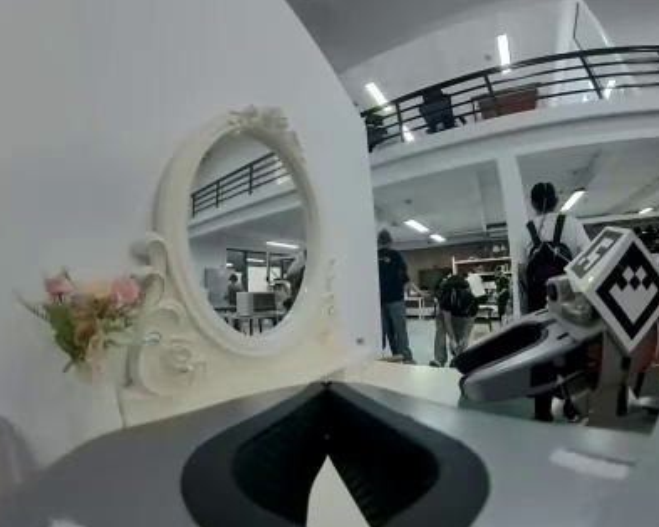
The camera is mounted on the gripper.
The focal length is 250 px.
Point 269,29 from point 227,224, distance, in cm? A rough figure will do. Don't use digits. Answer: eighty-three centimetres
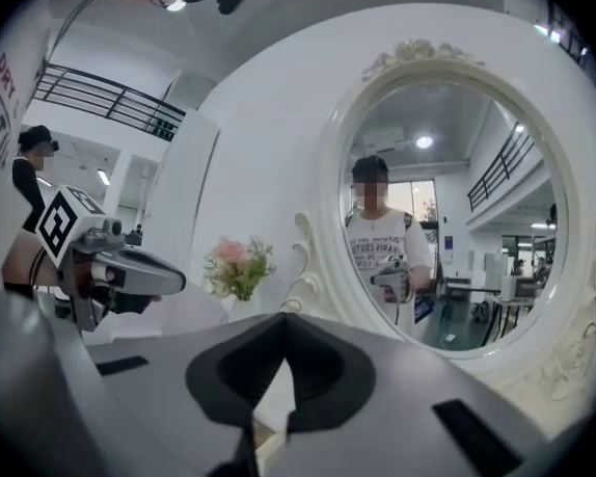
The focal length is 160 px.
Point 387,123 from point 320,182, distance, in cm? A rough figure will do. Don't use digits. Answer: twenty-one centimetres
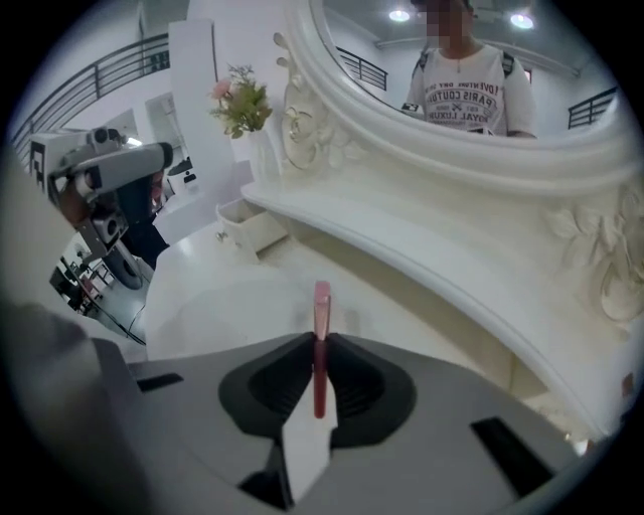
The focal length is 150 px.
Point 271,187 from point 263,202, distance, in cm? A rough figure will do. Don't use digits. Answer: eight centimetres
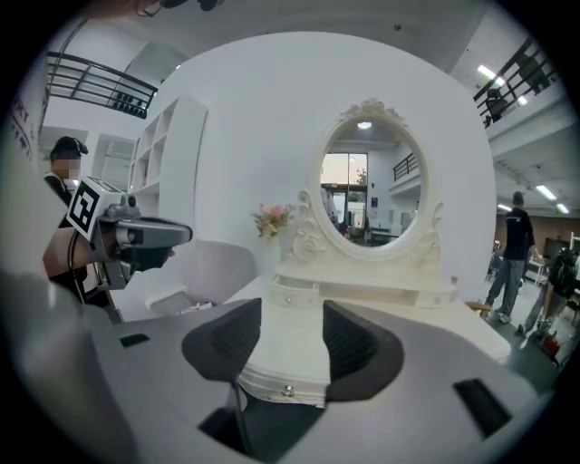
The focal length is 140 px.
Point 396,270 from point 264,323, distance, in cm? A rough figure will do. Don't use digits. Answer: fifty-four centimetres
